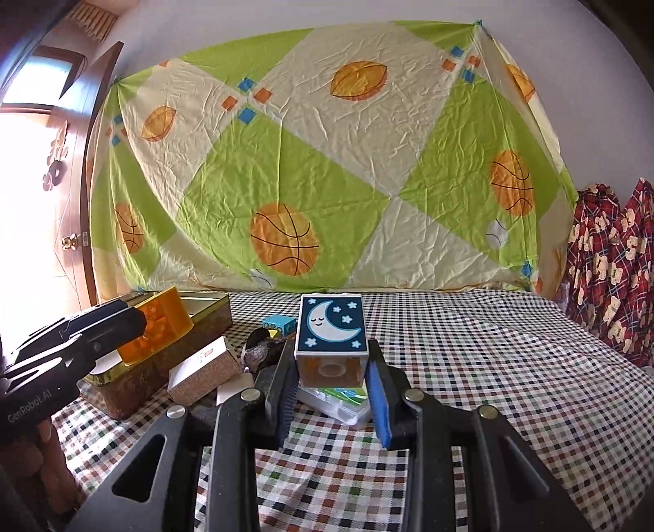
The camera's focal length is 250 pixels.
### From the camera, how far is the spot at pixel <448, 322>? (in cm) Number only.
37.4

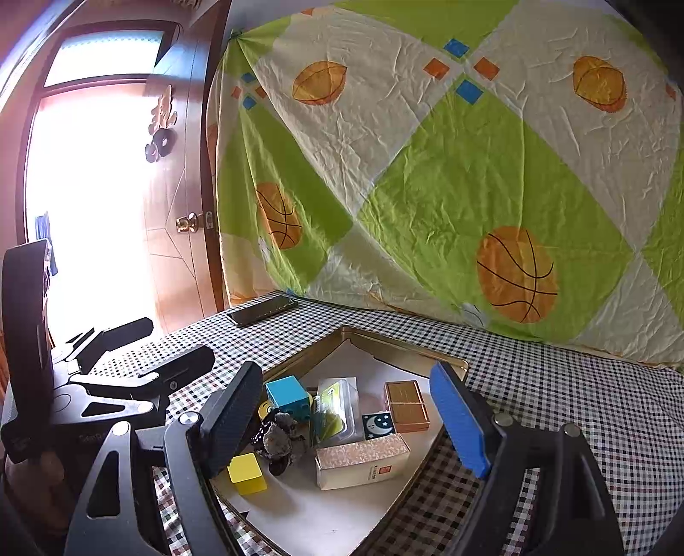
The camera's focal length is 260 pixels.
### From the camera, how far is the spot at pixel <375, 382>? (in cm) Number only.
33.1

